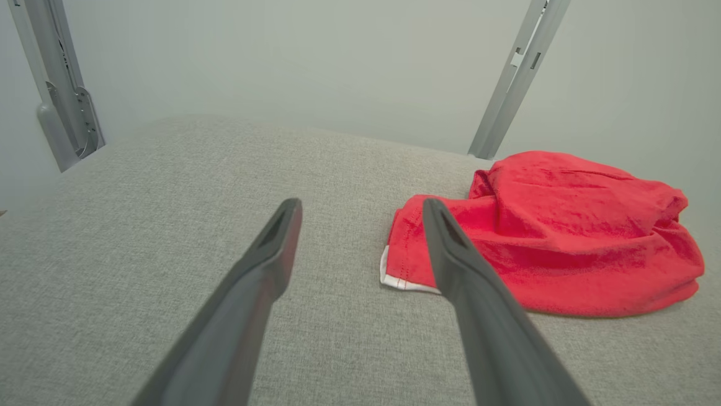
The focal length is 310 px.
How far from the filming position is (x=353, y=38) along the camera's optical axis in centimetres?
63.0

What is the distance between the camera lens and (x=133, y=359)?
164 mm

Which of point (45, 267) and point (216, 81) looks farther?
point (216, 81)

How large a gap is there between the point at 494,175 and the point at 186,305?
289 millimetres

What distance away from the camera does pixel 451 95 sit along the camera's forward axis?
69.7 cm

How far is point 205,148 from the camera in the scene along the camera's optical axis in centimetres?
34.0

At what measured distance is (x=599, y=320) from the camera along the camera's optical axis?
0.239 metres

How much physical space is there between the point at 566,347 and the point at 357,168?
250mm

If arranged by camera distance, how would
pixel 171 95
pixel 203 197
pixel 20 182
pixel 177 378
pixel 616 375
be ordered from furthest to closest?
pixel 171 95 > pixel 20 182 > pixel 203 197 > pixel 616 375 > pixel 177 378

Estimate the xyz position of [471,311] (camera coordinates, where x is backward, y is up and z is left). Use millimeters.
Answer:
(-72, -25, -26)

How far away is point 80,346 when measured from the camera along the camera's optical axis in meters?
0.162

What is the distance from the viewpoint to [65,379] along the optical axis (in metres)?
0.149

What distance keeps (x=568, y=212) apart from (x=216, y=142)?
1.241ft

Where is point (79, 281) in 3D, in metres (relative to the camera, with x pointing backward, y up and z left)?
(-0.190, -0.053, 0.187)

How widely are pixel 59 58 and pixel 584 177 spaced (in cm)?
96.5

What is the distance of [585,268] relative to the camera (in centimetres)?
25.6

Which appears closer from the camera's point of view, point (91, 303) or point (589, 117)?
point (91, 303)

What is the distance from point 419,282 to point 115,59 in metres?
0.833

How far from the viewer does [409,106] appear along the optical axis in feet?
2.332

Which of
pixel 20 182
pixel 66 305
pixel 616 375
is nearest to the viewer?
pixel 66 305

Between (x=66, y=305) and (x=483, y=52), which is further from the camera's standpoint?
(x=483, y=52)

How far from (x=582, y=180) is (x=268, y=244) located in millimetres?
308

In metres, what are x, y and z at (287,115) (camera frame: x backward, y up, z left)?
(-0.725, 0.214, 0.178)
